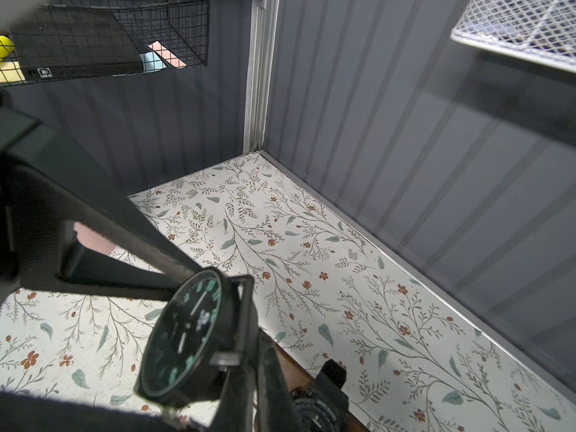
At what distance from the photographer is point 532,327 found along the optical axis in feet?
1.464

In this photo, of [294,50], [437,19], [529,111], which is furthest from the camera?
[294,50]

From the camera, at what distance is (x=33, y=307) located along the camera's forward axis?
32.5 centimetres

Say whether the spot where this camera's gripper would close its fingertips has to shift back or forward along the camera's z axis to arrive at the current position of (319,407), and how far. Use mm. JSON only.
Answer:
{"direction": "forward", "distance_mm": 90}

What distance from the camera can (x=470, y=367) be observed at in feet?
1.350

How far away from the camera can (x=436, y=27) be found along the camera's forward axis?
0.379 meters

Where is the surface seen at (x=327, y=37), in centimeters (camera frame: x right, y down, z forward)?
(7.6, -33.3, 49.4)

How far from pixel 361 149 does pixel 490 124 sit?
201mm

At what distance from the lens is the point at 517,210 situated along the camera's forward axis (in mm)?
399

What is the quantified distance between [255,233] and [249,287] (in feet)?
1.403

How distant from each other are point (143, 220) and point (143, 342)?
0.345 metres

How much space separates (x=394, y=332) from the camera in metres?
0.424

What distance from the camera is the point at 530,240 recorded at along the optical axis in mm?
404

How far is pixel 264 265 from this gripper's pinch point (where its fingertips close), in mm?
368

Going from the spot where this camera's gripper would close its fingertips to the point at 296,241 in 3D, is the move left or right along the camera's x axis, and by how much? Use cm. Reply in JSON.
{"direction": "right", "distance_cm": 2.5}

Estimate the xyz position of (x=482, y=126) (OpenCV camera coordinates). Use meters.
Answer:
(0.277, -0.121, 0.387)

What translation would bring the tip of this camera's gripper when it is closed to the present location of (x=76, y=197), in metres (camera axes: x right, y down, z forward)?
(-0.048, -0.054, -0.034)

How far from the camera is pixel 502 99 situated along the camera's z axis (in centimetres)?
36.3

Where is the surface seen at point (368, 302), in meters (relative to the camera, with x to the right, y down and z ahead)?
(0.137, 0.142, 0.450)

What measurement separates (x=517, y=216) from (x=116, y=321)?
61.4cm

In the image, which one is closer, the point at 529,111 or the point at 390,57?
the point at 529,111

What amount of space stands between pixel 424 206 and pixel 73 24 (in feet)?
2.059

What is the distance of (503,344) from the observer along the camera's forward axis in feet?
1.476

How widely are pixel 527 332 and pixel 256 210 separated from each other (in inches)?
20.14

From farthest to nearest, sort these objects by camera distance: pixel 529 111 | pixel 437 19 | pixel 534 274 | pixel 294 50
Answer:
pixel 294 50
pixel 534 274
pixel 437 19
pixel 529 111

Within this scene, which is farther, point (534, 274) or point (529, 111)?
point (534, 274)

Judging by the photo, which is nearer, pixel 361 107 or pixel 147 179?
pixel 361 107
